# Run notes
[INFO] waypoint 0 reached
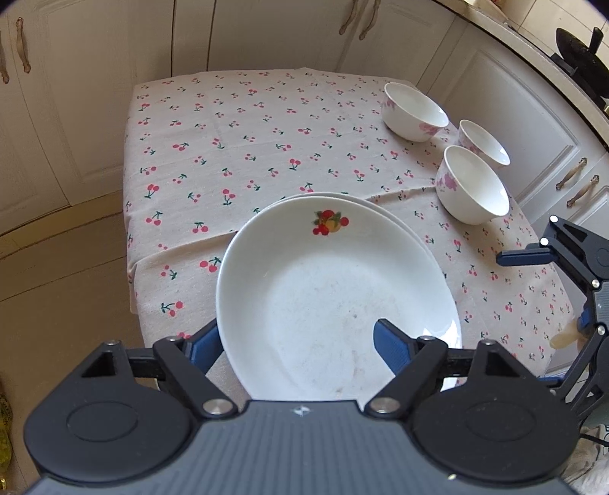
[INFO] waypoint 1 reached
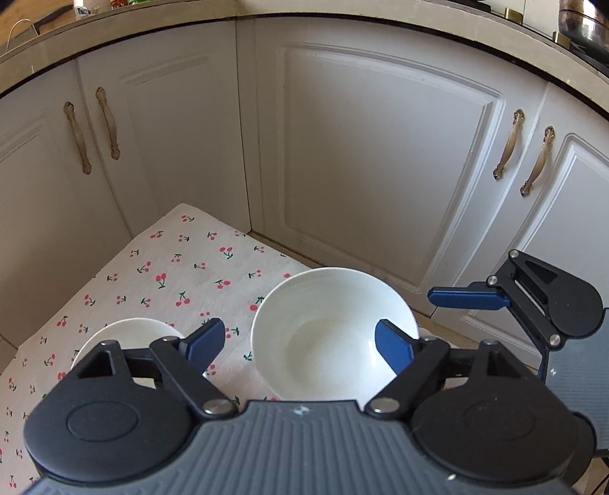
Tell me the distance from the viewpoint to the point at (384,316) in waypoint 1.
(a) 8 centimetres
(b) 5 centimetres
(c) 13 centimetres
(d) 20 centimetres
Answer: d
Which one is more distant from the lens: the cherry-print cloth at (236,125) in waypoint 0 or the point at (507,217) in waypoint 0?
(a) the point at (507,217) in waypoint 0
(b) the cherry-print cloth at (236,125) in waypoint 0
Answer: a
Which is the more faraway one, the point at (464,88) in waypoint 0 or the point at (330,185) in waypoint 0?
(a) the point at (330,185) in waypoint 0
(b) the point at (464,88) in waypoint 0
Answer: b
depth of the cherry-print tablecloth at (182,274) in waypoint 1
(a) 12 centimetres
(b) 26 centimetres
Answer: b
